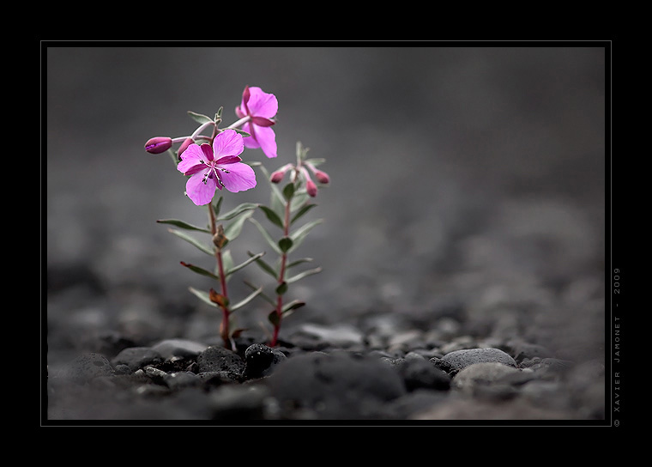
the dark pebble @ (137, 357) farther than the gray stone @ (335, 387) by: 106mm
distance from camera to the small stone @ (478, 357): 508mm
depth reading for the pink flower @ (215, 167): 475mm
